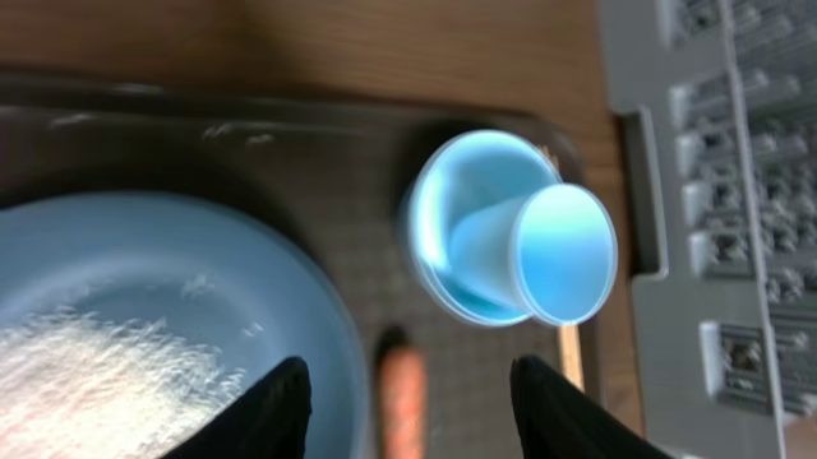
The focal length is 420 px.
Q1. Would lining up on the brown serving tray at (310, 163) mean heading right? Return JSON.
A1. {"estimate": false}

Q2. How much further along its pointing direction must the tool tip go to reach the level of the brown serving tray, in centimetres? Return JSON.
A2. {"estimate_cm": 17.9}

